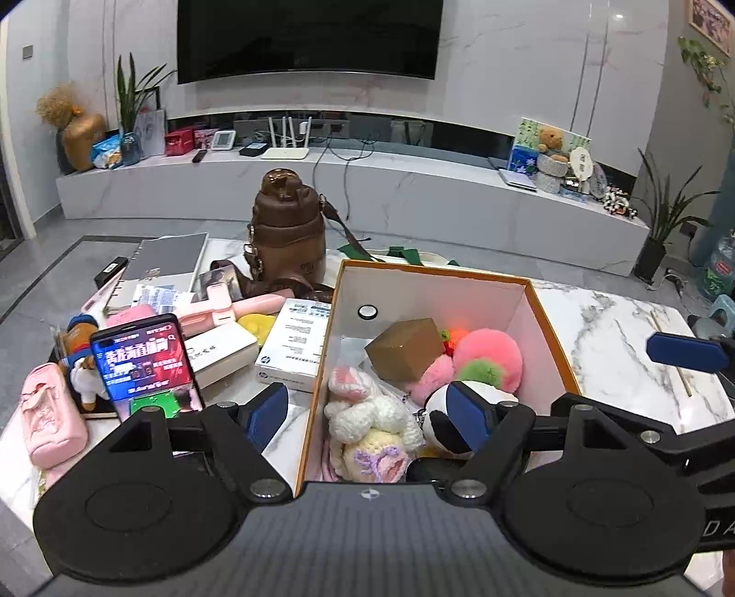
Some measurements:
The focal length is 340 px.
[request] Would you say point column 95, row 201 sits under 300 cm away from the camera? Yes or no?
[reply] yes
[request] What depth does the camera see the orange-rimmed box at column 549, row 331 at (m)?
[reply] 0.303 m
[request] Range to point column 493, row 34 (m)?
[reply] 1.058 m
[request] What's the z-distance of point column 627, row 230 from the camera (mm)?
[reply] 1283 mm
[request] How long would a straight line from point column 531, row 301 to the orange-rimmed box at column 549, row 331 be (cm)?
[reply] 5.2 cm
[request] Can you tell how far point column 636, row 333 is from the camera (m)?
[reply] 0.481 m
